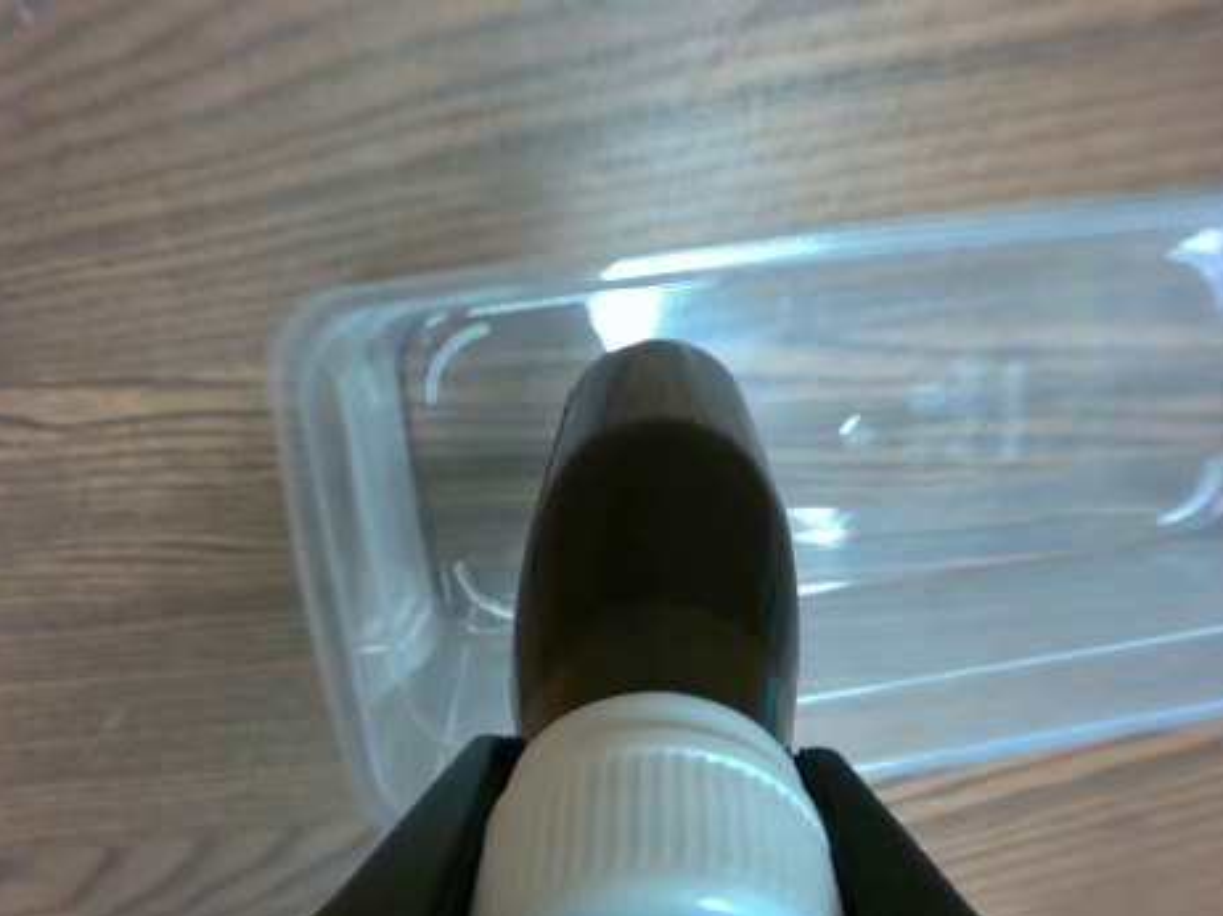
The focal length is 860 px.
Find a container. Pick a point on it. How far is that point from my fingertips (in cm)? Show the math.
Where the fingertips would meet: pixel (644, 783), depth ≈ 9.5 cm
Container: pixel (1129, 409), depth ≈ 31.0 cm
Forward = object depth - fingertip depth = 31.0 - 9.5 = 21.5 cm
Right of the fingertips ≈ 17.3 cm
Down from the fingertips ≈ -5.9 cm
Total distance = √(forward² + right² + down²) = √(21.5² + 17.3² + (-5.9)²) = 28.2 cm
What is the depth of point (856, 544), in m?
0.308
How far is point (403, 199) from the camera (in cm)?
26.2
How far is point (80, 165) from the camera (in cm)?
24.8
